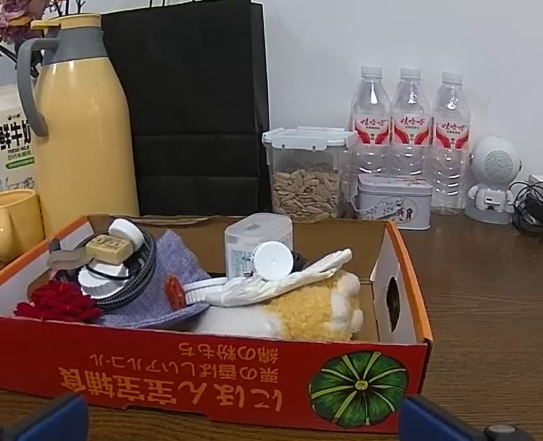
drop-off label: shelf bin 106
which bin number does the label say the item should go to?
shelf bin 106
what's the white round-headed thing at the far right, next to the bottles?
it looks like a small white robot-shaped speaker.
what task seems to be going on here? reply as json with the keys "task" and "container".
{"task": "sorting or picking up assorted items", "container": "open cardboard box"}
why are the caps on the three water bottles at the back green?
they're not green, they're white.
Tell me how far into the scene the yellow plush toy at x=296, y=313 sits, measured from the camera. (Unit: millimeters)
Around 296 millimetres
